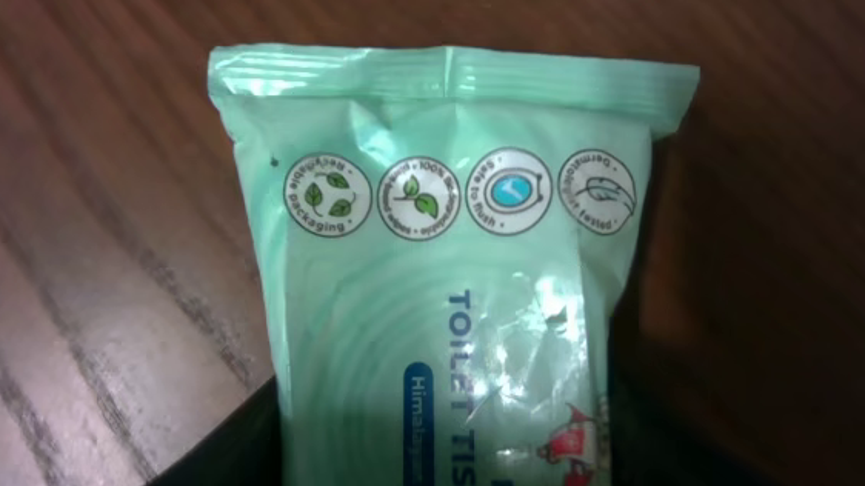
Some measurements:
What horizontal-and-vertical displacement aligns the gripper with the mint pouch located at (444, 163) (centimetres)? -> right 0.1 centimetres; up 4.7 centimetres
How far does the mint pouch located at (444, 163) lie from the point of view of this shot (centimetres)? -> approximately 7.7 centimetres
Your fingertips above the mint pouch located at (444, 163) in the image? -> no
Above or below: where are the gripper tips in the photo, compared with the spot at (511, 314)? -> below
